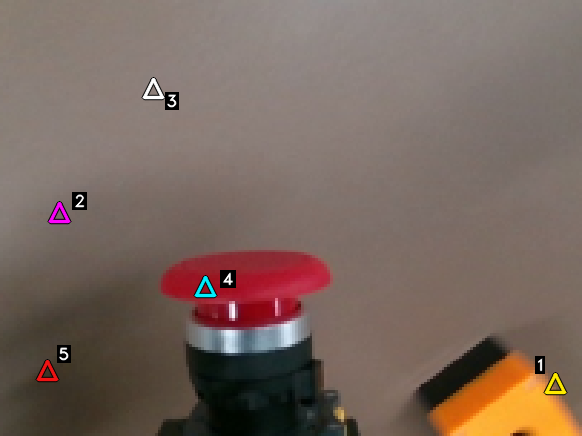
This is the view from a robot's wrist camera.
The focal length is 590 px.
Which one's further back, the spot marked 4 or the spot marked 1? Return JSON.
{"value": "spot marked 1"}
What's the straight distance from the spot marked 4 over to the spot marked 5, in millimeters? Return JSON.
{"value_mm": 317}
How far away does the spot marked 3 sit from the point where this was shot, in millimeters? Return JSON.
{"value_mm": 367}
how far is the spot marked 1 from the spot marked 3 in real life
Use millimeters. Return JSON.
{"value_mm": 366}
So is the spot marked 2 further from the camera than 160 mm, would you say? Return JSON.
{"value": true}
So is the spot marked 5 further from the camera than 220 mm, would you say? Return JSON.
{"value": true}
